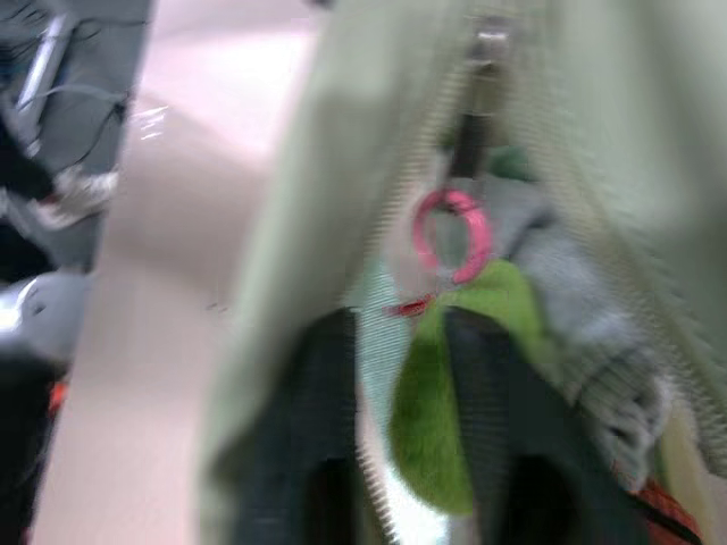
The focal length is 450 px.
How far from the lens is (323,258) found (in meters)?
0.082

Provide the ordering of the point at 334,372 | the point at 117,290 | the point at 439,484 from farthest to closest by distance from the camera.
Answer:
the point at 117,290 → the point at 439,484 → the point at 334,372

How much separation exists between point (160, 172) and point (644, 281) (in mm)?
262

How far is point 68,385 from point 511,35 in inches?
9.78

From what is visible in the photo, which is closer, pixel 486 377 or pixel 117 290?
pixel 486 377

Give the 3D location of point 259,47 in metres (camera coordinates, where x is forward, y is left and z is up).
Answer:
(0.294, 0.065, 0.150)

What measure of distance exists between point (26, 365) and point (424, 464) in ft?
1.118

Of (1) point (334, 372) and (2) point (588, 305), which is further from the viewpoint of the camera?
(2) point (588, 305)

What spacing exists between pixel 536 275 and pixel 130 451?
201mm

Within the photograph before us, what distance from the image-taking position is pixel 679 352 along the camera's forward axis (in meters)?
0.074

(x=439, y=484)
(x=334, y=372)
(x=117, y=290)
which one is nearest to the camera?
(x=334, y=372)

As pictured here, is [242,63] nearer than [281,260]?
No

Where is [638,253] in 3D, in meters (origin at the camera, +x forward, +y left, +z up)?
(0.076, -0.049, 0.003)

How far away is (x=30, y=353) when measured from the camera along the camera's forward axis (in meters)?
0.322

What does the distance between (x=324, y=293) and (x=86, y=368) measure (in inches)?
7.90

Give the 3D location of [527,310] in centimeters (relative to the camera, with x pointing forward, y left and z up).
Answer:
(10.3, -3.9, -0.9)

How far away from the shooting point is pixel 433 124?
85 mm

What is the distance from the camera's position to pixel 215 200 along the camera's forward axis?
255 millimetres

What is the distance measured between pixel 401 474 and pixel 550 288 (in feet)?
0.176

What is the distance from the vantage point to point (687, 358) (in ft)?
0.242

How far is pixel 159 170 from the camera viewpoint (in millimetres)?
267

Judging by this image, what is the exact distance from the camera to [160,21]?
317 mm

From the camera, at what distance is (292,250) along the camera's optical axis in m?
0.080
